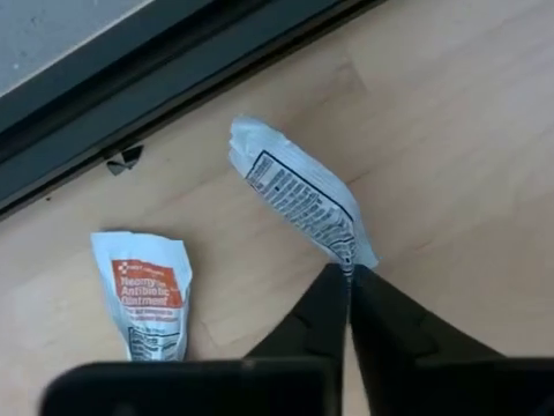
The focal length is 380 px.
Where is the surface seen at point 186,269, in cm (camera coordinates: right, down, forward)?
(-2.6, 1.8, 11.2)

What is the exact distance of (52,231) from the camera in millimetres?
120

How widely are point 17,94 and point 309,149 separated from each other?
70mm

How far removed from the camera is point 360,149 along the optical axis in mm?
100

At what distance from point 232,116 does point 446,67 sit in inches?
2.28

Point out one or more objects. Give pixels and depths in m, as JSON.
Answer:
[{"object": "printed packet", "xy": [342, 251], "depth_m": 0.103}]

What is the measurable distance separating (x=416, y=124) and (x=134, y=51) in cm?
7.1

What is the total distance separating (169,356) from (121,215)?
0.046 m

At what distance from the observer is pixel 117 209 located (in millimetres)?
115

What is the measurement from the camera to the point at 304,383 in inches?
1.37

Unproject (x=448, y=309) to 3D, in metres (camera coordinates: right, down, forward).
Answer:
(0.050, 0.029, 0.104)

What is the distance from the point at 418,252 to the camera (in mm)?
102

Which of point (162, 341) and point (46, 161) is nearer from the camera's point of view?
point (46, 161)

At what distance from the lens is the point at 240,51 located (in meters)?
0.086

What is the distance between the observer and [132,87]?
0.297 ft

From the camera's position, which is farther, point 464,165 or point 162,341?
point 162,341

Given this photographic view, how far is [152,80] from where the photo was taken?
9.0 centimetres
